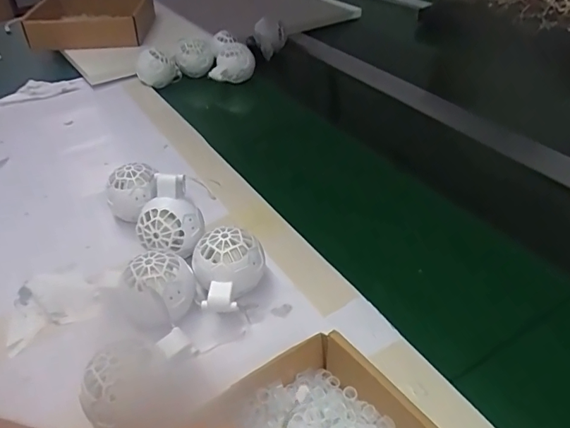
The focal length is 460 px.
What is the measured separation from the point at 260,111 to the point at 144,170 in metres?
0.51

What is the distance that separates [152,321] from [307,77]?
0.71 m

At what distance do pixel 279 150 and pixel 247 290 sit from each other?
0.71 m

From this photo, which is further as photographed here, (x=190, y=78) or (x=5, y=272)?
(x=190, y=78)

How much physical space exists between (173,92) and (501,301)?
2.090 ft

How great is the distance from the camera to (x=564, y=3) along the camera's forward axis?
2.822ft

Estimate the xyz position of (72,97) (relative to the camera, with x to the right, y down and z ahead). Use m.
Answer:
(-0.354, -0.194, 0.756)

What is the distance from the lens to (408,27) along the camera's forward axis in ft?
3.10

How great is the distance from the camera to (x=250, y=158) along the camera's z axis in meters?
1.04

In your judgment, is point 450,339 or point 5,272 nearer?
point 5,272

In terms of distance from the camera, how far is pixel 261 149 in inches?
41.16

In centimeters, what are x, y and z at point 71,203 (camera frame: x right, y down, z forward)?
(-28.9, -1.5, 61.6)

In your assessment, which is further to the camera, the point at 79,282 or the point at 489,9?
the point at 489,9

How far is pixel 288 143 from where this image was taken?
3.596ft

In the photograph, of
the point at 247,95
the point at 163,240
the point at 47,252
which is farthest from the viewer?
the point at 247,95

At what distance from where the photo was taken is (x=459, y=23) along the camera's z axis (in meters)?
0.91

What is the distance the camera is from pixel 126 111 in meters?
0.69

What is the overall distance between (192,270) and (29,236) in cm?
38.0

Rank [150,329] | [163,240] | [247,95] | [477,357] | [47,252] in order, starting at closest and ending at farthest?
[150,329] → [163,240] → [47,252] → [477,357] → [247,95]

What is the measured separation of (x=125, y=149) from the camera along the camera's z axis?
63.5 centimetres

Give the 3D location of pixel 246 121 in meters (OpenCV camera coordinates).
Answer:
(-0.079, -0.188, 0.943)

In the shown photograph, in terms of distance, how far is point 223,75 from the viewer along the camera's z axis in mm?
749

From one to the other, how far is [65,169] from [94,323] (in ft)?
1.00
